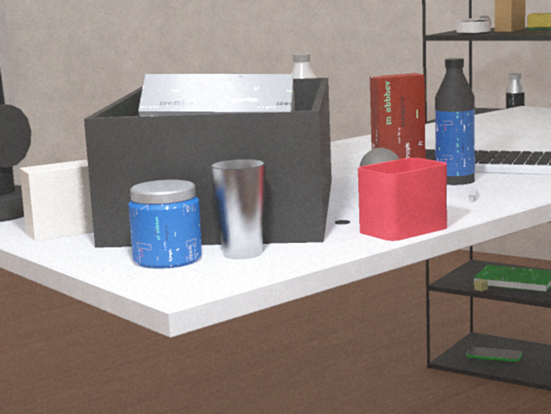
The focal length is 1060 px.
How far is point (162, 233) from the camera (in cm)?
125.5
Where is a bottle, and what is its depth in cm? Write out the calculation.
Location: (455, 124)
Edges: (455, 58), (455, 185)
Span in the image = 185 - 58 = 127 px
Real span ≈ 19.8 cm
Distance from the camera = focal length × real span / span in the image = 1060 × 19.8 / 127 = 165.3 cm
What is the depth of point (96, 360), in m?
3.076
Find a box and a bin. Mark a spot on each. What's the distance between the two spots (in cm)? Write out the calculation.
Box: pixel (57, 200), depth ≈ 143.4 cm
Bin: pixel (402, 198), depth ≈ 134.1 cm
Offset across the image ≈ 45.8 cm
Depth offset = 143.4 - 134.1 = 9.3 cm
Total distance = √(offset across the image² + depth offset²) = √(45.8² + 9.3²) = 46.7 cm
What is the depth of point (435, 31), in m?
3.939
